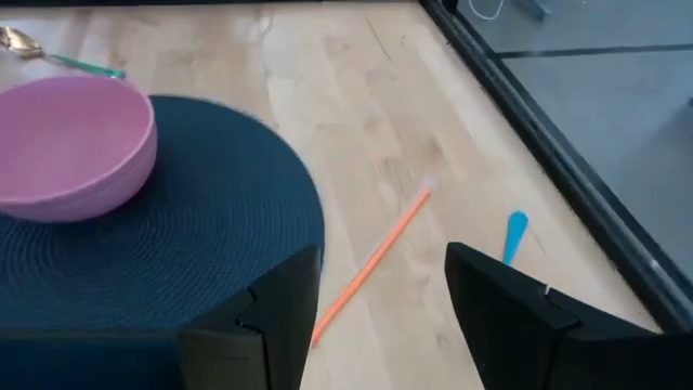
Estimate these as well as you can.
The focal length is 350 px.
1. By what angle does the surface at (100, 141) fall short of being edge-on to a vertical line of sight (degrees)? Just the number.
49
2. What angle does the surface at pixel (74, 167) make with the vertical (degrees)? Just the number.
78
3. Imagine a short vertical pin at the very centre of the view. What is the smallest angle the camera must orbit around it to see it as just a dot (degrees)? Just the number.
37
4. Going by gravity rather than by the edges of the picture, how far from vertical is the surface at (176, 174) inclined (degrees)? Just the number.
90
